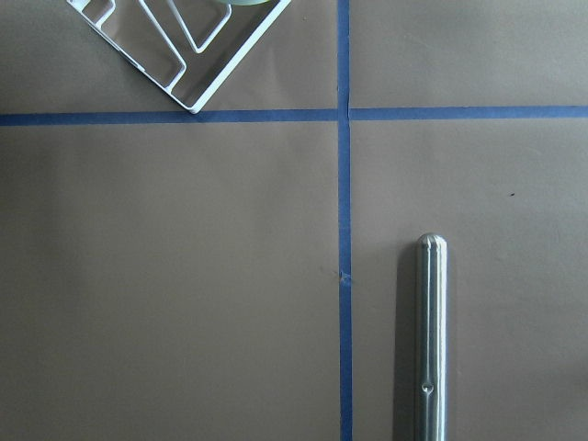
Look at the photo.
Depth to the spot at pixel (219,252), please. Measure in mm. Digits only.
351
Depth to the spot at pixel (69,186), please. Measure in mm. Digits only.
352
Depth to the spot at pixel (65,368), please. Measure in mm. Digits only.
352
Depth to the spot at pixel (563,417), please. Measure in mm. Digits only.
347
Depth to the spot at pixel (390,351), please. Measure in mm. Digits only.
349
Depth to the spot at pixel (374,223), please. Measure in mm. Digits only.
349
